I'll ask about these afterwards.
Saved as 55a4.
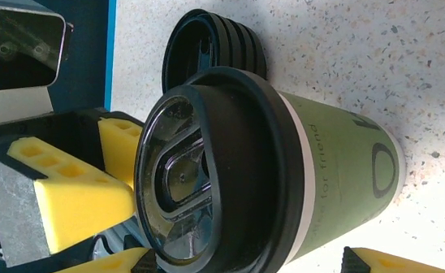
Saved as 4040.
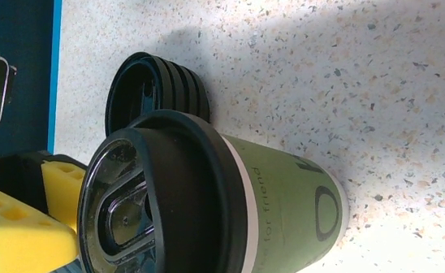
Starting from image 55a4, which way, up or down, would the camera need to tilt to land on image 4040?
Up.
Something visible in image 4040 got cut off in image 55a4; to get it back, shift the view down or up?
Up.
